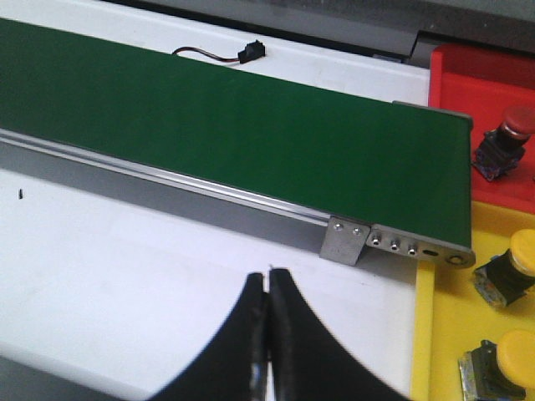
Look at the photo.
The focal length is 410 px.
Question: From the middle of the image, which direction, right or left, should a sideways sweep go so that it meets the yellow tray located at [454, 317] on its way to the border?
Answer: Right.

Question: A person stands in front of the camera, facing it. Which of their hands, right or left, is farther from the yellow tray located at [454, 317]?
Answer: Right.

